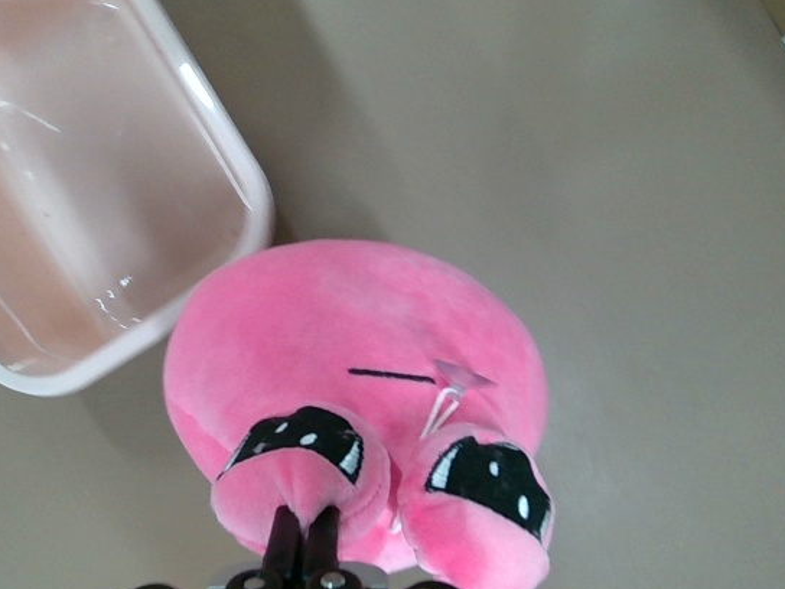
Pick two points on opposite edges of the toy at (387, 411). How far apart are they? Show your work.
True span: about 15.4 cm
Edges: (164, 362), (538, 445)
Apparent span = sqrt((538 - 164)^2 + (445 - 362)^2) = 383 px
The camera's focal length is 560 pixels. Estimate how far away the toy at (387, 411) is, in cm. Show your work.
Depth = focal length * true span / apparent span = 560 * 15.4 / 383 = 22.5 cm
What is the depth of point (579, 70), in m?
0.47
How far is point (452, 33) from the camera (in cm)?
47.7
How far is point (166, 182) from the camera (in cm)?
50.0
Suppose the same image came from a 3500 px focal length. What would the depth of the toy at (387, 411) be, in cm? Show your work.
Depth = focal length * true span / apparent span = 3500 * 15.4 / 383 = 140.7 cm
